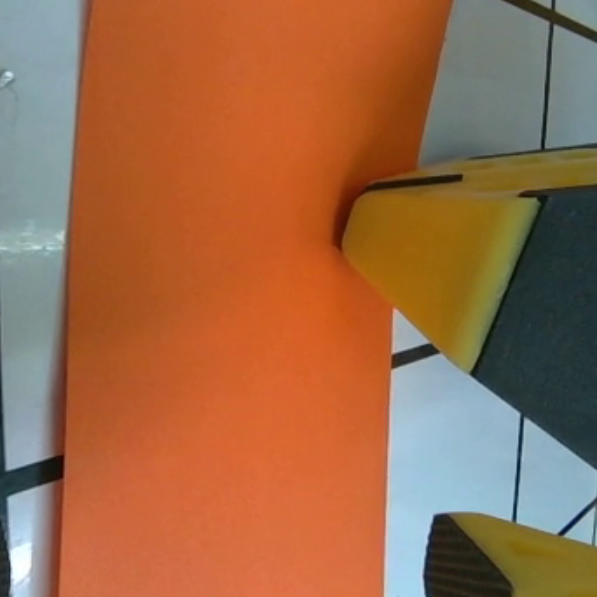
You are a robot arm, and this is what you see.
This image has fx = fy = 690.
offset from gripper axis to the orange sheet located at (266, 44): right by 0.01 m / up by 0.06 m
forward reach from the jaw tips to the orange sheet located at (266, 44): 0.07 m
